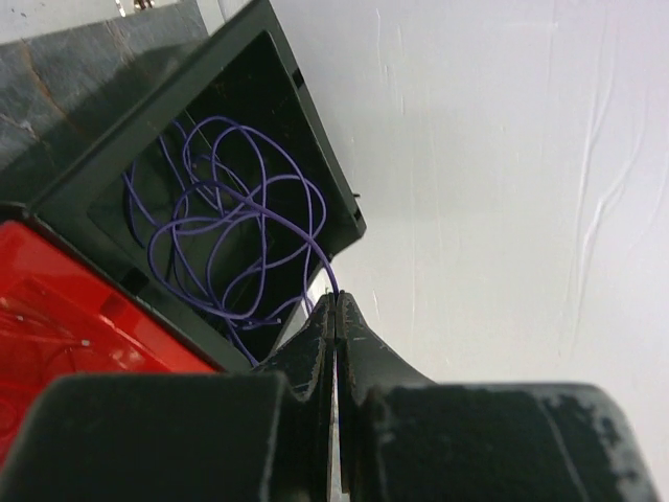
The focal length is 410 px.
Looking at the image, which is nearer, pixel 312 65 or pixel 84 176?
pixel 84 176

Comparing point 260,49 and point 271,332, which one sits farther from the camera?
point 271,332

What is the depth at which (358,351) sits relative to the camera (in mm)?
92

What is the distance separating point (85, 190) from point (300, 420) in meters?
0.10

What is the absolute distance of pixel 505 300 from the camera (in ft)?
0.94

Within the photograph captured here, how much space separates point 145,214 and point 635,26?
238 mm

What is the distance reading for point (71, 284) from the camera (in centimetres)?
11.2

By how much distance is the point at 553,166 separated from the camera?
0.22 m

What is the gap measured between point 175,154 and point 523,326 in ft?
0.83

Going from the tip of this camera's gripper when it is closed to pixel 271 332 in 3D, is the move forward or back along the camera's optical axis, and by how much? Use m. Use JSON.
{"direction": "forward", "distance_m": 0.108}

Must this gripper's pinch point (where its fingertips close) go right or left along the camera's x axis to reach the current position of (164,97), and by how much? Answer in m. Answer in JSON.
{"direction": "left", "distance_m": 0.053}

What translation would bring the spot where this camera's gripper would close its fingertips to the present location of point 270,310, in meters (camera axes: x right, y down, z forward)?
(-0.043, 0.018, 0.114)

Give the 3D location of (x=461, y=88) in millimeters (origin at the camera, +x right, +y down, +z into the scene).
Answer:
(64, -87, 217)

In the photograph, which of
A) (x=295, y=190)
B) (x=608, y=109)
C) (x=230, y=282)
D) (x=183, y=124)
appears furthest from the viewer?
(x=230, y=282)

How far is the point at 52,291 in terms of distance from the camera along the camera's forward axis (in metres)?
0.11

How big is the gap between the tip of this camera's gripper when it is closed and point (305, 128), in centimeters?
9.3

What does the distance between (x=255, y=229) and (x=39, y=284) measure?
177mm

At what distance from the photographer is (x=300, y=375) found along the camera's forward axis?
0.08 metres

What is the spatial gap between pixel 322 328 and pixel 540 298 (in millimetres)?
213

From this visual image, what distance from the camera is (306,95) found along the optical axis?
0.621 feet

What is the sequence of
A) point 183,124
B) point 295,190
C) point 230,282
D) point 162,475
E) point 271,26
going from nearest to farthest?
point 162,475 < point 271,26 < point 183,124 < point 295,190 < point 230,282

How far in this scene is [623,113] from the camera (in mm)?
190

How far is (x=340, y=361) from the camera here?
89mm

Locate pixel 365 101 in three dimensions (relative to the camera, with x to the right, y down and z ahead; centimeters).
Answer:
(1.5, -9.1, 24.8)

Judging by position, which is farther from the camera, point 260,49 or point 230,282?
point 230,282

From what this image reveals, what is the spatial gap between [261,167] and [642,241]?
210 mm

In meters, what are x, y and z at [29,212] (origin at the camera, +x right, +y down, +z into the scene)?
(-0.077, -0.010, 0.100)
